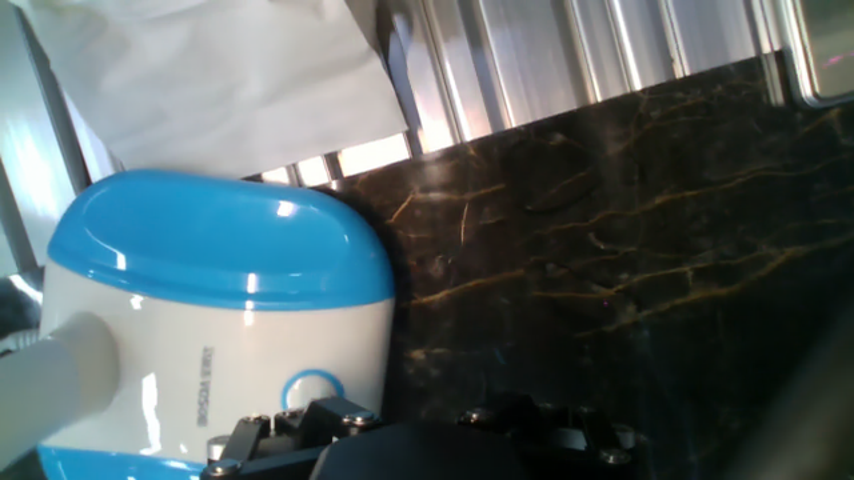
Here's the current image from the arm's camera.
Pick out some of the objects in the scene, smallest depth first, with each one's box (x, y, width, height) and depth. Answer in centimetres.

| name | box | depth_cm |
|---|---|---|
| blue and white appliance | [39, 171, 355, 309] | 25.6 |
| white paper bag | [12, 0, 394, 177] | 25.8 |

